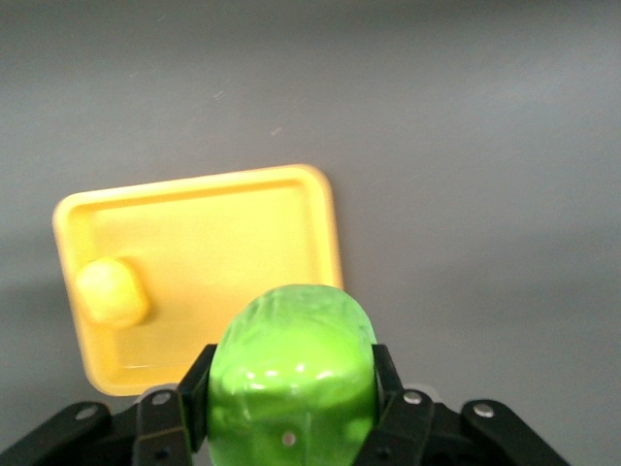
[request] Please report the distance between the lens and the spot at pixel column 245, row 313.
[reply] 0.146 metres
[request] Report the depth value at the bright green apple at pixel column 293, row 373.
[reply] 0.118 metres
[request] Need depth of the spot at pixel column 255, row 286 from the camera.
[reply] 0.475 metres
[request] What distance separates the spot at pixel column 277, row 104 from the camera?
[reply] 0.444 metres
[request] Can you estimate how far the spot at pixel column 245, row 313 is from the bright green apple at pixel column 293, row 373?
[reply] 0.037 metres
